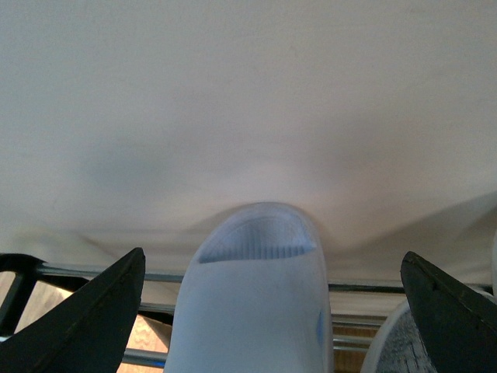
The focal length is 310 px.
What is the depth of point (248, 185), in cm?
19.3
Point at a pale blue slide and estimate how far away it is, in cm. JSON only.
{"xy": [252, 314], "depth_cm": 15.3}
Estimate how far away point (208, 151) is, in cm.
16.6
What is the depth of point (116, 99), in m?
0.140
